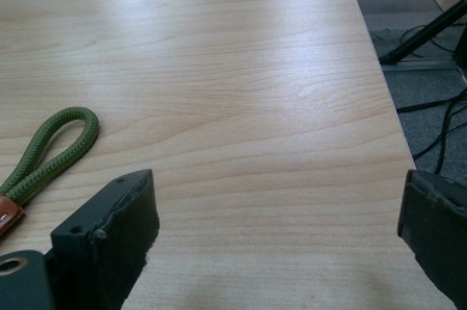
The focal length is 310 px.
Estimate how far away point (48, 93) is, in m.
0.21
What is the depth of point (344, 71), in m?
0.19
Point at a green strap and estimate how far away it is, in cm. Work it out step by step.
Position in the image: (30, 178)
Edge pixels: (6, 196), (91, 111)
Apparent size = sqrt((91 - 6)**2 + (196 - 111)**2) = 120 px
Actual size ~ 6.2 cm
Distance = focal length * actual size / apparent size = 310 * 6.2 / 120 = 16.0 cm
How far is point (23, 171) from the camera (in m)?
0.15
